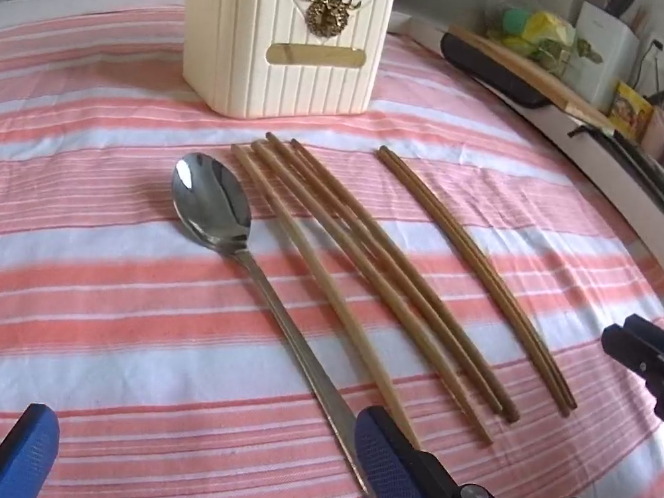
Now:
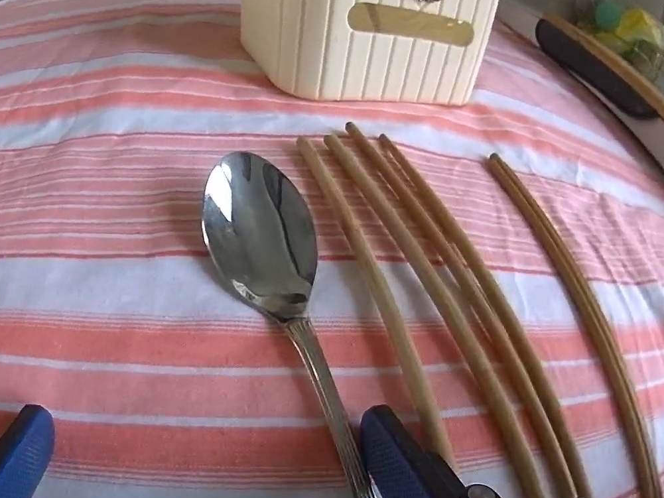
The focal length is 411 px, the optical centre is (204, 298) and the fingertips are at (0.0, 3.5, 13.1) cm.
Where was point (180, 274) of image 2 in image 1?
[161, 231]
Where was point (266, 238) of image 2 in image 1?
[216, 203]
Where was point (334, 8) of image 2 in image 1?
[256, 49]
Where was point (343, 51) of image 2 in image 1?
[263, 80]
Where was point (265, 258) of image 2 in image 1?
[216, 216]
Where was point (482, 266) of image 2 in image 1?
[370, 218]
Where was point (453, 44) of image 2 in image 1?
[349, 67]
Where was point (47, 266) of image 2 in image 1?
[66, 233]
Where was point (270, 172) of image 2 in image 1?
[215, 164]
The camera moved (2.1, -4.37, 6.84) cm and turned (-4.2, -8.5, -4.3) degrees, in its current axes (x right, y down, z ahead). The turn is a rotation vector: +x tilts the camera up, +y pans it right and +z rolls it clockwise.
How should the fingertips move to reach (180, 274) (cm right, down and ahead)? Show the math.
Same point in image 1: (161, 231)
Lens distortion: small
Without the rotation = (161, 231) rotated by (4.2, 8.5, 4.3) degrees = (228, 199)
Disparity in y = 199 - 274 = -75 px
Pixels from centre = 199 - 298 = -99 px
Depth = (focal length · move down - pixels from centre · move ahead) / disparity = (411 · (-4.37) - (-99) · 6.84) / (-75) = (-1796.07 - (-677.16)) / (-75) = -1118.91 / (-75) = 14.9 cm
Right of the camera = (x - centre x) · depth / focal length = (180 - 204) · 14.9 / 411 = -0.9 cm
Down from the camera = (y - centre y) · depth / focal length = (274 - 298) · 14.9 / 411 = -0.9 cm
Offset = (right, down, depth) - fingertips = (-0.9, -0.9, 14.9) - (0.0, 3.5, 13.1) = (-0.9, -4.4, 1.8) cm
Between the fingers? no
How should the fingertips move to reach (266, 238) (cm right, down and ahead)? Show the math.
Same point in image 1: (216, 203)
Lens distortion: small
Without the rotation = (216, 203) rotated by (4.2, 8.5, 4.3) degrees = (287, 172)
Disparity in y = 172 - 238 = -66 px
Pixels from centre = 172 - 298 = -126 px
Depth = (focal length · move down - pixels from centre · move ahead) / disparity = (411 · (-4.37) - (-126) · 6.84) / (-66) = (-1796.07 - (-861.84)) / (-66) = -934.23 / (-66) = 14.2 cm
Right of the camera = (x - centre x) · depth / focal length = (266 - 204) · 14.2 / 411 = 2.1 cm
Down from the camera = (y - centre y) · depth / focal length = (238 - 298) · 14.2 / 411 = -2.1 cm
Offset = (right, down, depth) - fingertips = (2.1, -2.1, 14.2) - (0.0, 3.5, 13.1) = (2.1, -5.6, 1.1) cm
Between the fingers? no
